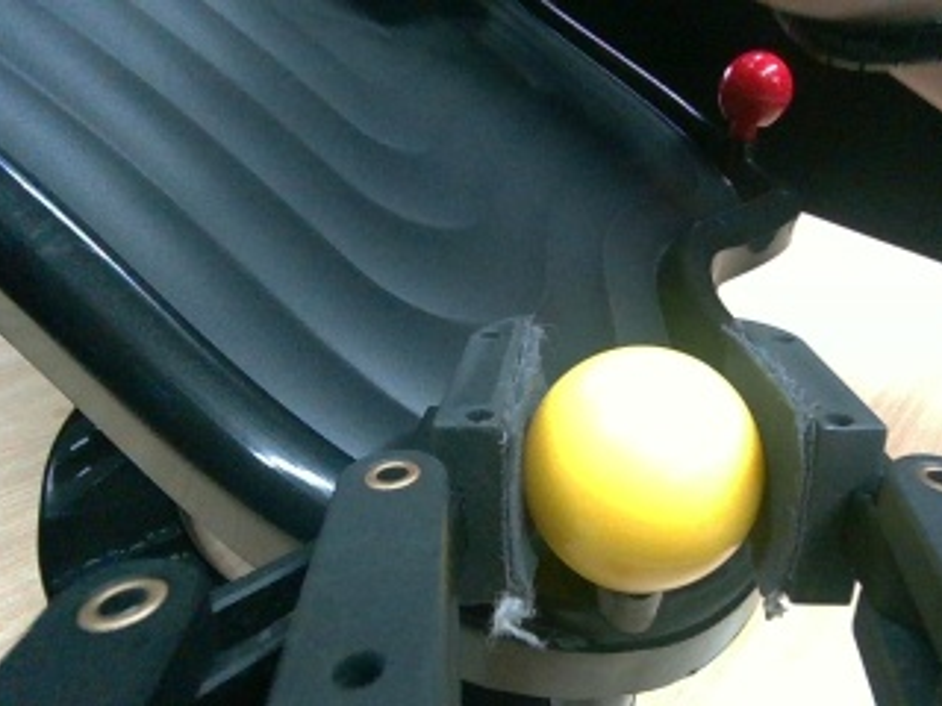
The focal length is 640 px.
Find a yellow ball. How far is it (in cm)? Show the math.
Location: (643, 448)
Endpoints: (644, 348), (644, 592)
Apparent size = 592 - 348 = 244 px
True size ≈ 3.4 cm
Distance from the camera = focal length * true size / apparent size = 640 * 3.4 / 244 = 8.9 cm
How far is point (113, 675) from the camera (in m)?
0.049
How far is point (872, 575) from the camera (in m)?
0.072
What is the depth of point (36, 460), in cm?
24.1
